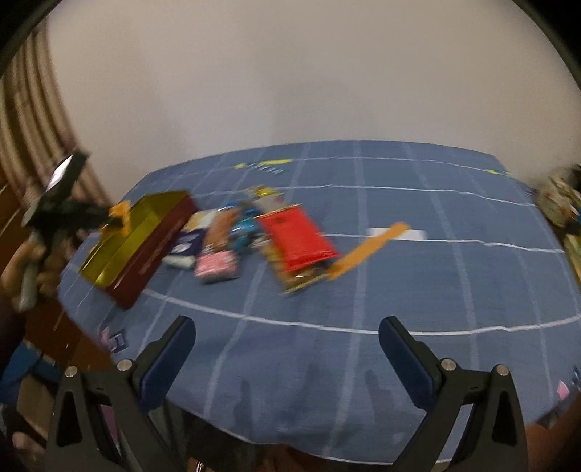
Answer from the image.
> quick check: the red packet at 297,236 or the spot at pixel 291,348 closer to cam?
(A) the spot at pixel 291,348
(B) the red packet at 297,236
A
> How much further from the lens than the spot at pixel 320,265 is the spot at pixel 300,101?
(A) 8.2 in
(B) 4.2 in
A
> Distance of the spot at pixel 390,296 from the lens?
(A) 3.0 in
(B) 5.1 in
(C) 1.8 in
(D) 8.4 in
D
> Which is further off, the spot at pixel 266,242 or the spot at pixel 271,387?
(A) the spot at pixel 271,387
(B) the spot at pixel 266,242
B
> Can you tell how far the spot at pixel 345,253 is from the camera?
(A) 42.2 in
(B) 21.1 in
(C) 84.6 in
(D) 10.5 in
D
